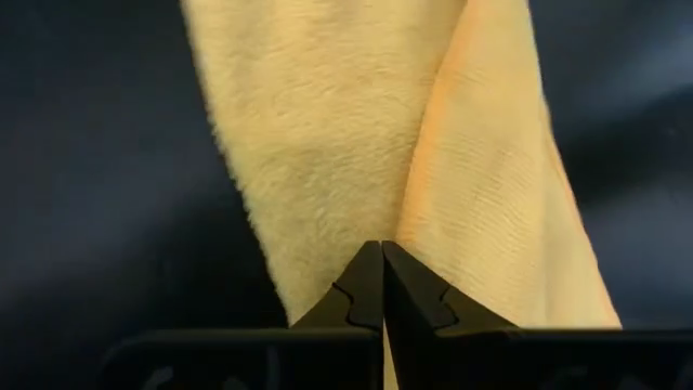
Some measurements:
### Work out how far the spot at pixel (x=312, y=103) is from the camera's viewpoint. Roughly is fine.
12 cm.

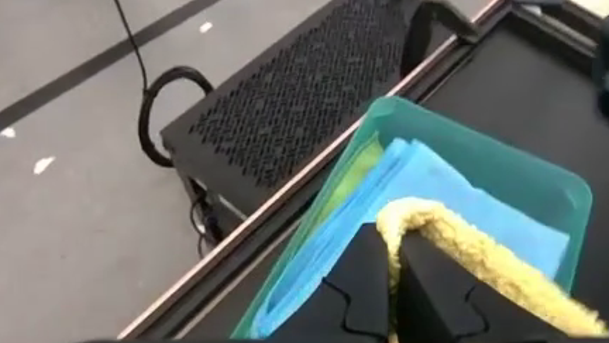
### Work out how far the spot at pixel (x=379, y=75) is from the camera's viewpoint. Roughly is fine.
84 cm.

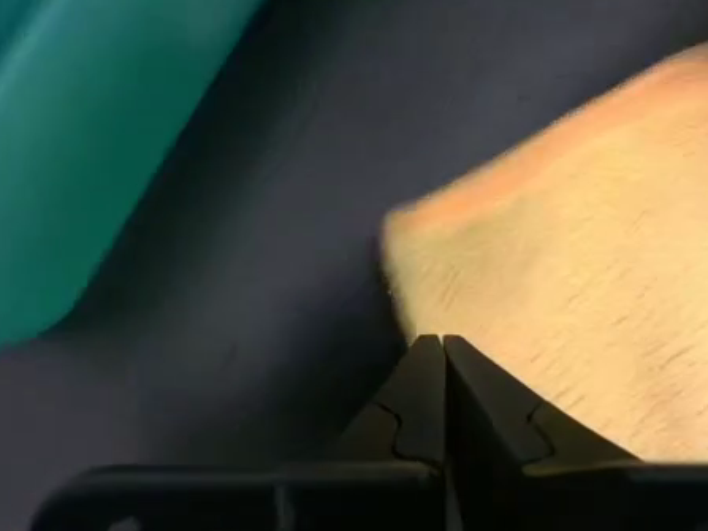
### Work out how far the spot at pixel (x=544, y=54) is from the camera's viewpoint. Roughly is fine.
15 cm.

